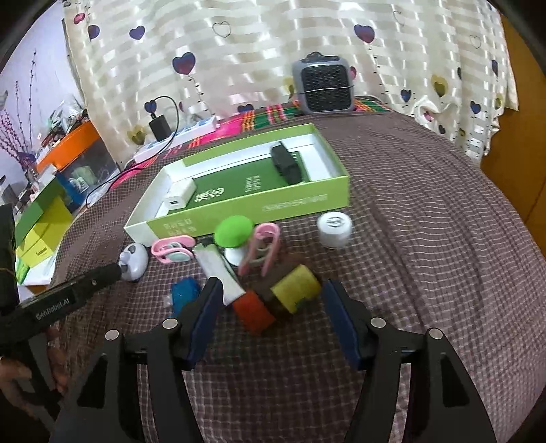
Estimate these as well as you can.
[request] I want to know how far the spot at pixel column 147, row 273 is from the camera. A rough figure will do.
[reply] It's roughly 19 centimeters from the lens.
[request] I want to know how far the spot at pixel column 445, row 233 is from the camera. A rough figure will do.
[reply] The spot at pixel column 445, row 233 sits about 14 centimeters away.
[request] Compute the norm of the vector from the spot at pixel column 147, row 273 to the spot at pixel column 361, row 296. A rough figure will do.
[reply] approx 20 centimeters
[request] What's the range from the camera to the spot at pixel column 347, row 339? A rough figure will do.
[reply] Somewhere near 7 centimeters.
[request] How much distance separates the camera from the spot at pixel column 151, row 166? A rough figure will do.
[reply] 36 centimeters or so.
[request] How far off is the spot at pixel column 445, row 233 from the spot at pixel column 151, row 166? A rough figure will do.
[reply] Around 48 centimeters, point to point.
[request] I want the one farther from the camera, the spot at pixel column 328, row 366 or the spot at pixel column 387, row 114.
[reply] The spot at pixel column 387, row 114, I'd say.
